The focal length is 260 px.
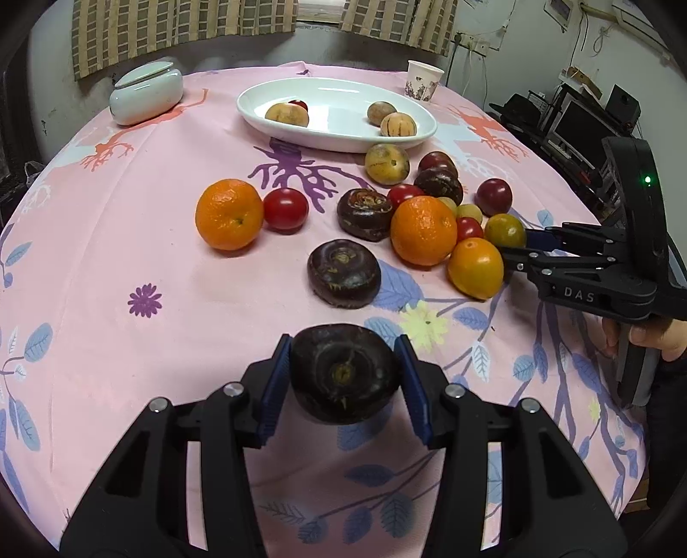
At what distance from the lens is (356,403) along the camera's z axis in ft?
0.310

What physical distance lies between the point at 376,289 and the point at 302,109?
0.655 feet

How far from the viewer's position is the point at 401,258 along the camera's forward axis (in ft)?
0.589

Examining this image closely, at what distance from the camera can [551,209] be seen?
275mm

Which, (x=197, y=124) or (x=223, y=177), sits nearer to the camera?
(x=223, y=177)

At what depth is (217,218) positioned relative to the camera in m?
0.138

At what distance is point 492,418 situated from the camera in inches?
2.59

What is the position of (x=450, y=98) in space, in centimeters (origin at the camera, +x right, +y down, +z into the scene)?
(26.2, -42.5, 50.4)

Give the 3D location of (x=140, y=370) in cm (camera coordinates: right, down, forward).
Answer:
(-11.1, 5.4, 10.5)

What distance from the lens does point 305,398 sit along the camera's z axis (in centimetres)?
10.0

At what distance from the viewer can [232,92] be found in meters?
0.335

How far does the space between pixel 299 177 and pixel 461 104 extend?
1.714 ft

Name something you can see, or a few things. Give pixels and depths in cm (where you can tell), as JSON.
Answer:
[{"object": "paper cup", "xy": [423, 82], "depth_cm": 38.3}, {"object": "white oval plate", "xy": [301, 135], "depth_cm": 21.2}, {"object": "lidded ceramic jar", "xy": [146, 92]}, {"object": "dark purple water chestnut", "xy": [344, 378]}]

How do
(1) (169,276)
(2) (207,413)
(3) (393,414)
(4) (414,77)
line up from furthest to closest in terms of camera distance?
(4) (414,77) → (1) (169,276) → (3) (393,414) → (2) (207,413)

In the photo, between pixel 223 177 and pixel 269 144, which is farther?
pixel 269 144

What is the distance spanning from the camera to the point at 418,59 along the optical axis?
0.857 metres

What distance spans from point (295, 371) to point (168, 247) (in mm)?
130

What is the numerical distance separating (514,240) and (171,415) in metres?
0.231
